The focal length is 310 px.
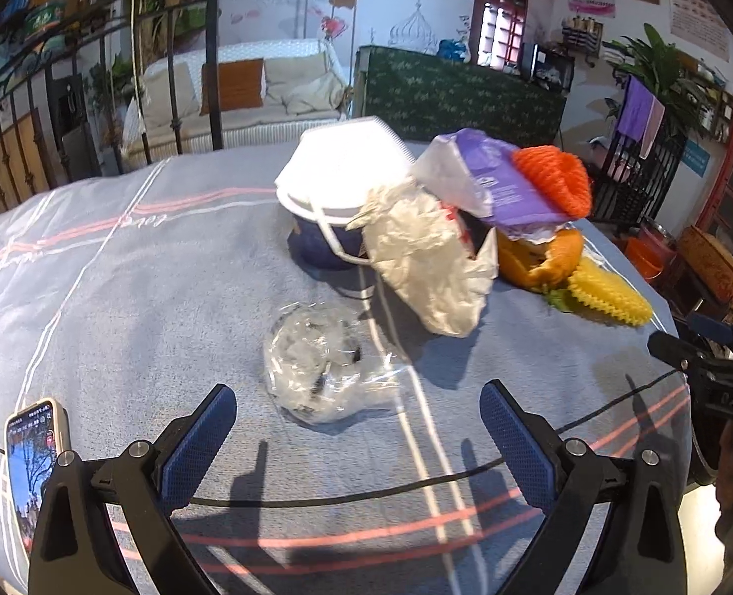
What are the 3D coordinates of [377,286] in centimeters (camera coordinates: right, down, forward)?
(0.8, -0.8, 22.0)

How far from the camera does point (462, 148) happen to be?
216 millimetres

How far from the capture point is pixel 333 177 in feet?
0.67

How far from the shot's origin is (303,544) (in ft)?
0.30

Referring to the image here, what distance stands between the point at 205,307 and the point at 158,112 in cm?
178.6

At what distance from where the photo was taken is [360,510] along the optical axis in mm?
105

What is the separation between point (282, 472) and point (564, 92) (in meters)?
3.36

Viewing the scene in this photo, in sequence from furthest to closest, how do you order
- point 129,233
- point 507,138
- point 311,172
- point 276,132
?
point 507,138 → point 276,132 → point 129,233 → point 311,172

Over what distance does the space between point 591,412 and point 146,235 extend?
1.312ft

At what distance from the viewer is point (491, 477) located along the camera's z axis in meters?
0.11

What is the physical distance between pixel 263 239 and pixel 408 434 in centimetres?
20.0

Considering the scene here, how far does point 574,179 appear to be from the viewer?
0.21m

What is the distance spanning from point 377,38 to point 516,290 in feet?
8.77

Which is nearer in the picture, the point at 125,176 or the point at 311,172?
the point at 311,172

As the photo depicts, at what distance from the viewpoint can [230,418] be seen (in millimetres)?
99

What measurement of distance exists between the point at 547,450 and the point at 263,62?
1.98 m

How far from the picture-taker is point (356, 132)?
229mm

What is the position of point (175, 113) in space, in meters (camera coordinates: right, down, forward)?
(-0.551, -0.538, 0.639)

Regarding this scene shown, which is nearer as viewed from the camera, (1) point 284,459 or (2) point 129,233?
(1) point 284,459

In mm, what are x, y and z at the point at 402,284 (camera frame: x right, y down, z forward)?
(18, -7, 152)

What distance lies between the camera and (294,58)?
1.33m

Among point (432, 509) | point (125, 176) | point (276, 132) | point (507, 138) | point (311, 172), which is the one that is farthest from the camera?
point (507, 138)

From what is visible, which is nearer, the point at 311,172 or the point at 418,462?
the point at 418,462
